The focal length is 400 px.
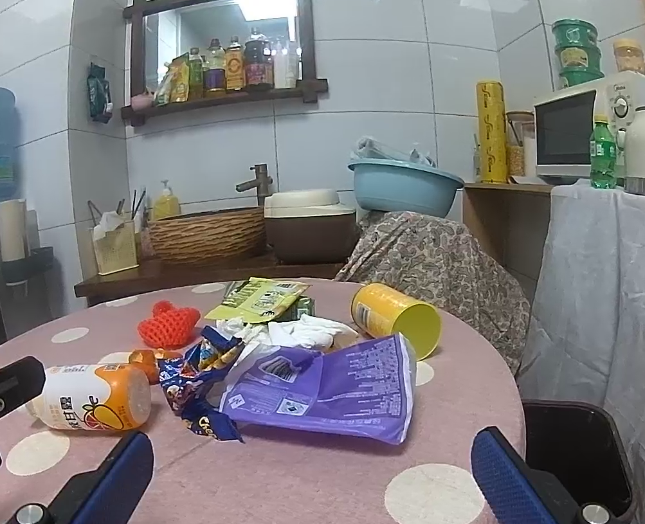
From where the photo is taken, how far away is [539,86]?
1.080 meters

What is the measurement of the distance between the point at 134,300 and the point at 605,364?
0.929 meters

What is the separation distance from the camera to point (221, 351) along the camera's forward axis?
323 mm

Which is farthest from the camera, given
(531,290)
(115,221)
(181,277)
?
(531,290)

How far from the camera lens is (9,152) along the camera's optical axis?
0.910 metres

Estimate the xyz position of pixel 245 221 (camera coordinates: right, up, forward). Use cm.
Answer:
(-20.8, 11.3, 106.9)

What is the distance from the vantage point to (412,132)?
139.4 centimetres

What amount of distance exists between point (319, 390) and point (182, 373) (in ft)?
0.393

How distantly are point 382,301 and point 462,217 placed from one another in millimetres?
1125

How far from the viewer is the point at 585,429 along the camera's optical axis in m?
0.527

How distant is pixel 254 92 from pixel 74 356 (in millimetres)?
1083

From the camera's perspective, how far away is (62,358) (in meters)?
0.462

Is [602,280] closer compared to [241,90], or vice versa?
[602,280]

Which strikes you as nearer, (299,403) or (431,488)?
(431,488)

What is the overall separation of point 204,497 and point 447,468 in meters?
0.175

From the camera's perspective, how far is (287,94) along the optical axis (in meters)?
1.312

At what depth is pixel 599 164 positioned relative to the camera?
643mm

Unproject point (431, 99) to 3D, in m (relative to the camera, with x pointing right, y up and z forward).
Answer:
(0.406, 0.623, 1.369)

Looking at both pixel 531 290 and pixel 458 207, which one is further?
pixel 458 207

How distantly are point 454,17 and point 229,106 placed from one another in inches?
37.49

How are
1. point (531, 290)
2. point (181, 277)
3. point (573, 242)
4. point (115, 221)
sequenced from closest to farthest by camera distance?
point (573, 242)
point (181, 277)
point (115, 221)
point (531, 290)

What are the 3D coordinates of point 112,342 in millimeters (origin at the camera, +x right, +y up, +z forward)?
(-312, -111, 519)

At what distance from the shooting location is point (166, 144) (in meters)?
1.377
